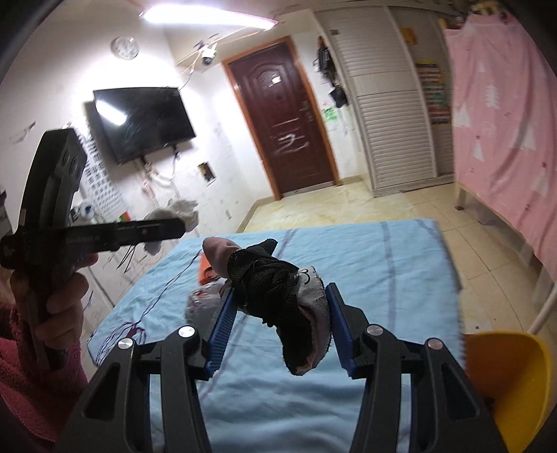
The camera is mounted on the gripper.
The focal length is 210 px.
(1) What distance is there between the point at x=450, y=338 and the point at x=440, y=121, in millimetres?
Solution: That's roughly 2354 millimetres.
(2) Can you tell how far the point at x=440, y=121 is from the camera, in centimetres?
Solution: That's 145.0 centimetres.
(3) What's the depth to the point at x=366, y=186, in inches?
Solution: Roughly 89.8 inches from the viewpoint.
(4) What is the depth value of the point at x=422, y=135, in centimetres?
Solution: It's roughly 156.1 centimetres from the lens.
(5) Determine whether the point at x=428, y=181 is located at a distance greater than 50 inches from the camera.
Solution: yes
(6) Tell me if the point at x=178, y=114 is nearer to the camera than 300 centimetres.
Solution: yes
